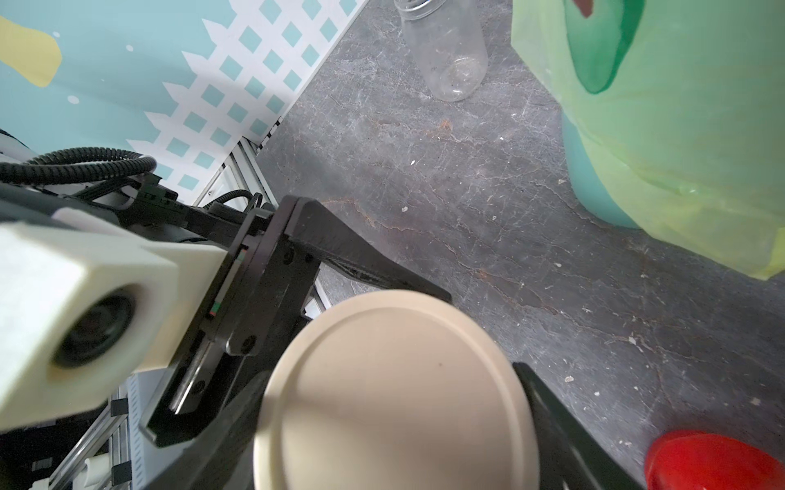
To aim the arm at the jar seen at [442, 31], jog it five centimetres right and fourteen centimetres up.
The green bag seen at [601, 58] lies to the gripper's right.
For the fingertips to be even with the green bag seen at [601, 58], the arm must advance four centimetres.
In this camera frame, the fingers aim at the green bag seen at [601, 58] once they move up.
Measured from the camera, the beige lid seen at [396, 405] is eight centimetres away.
